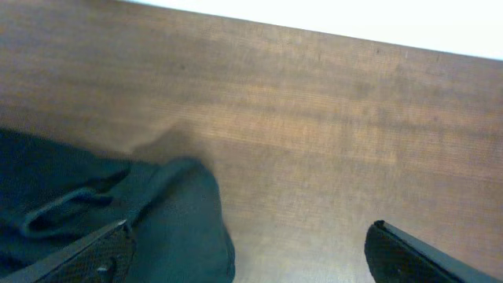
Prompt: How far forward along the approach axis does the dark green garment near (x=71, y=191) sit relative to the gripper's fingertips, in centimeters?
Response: 12.6 cm.

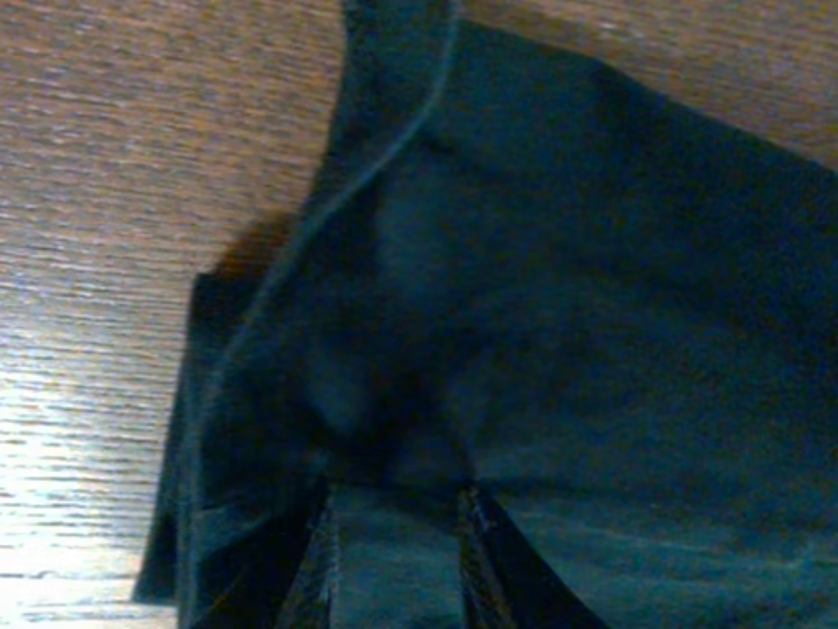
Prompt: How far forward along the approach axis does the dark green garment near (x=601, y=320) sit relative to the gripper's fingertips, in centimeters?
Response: 2.9 cm.

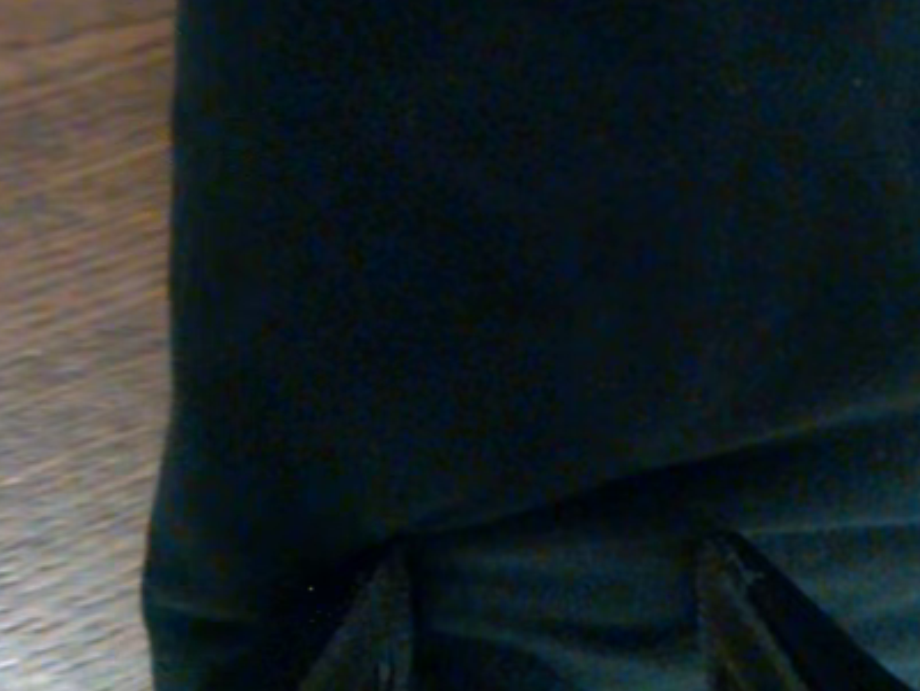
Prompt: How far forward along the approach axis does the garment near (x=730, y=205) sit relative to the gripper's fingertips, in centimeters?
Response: 3.6 cm.

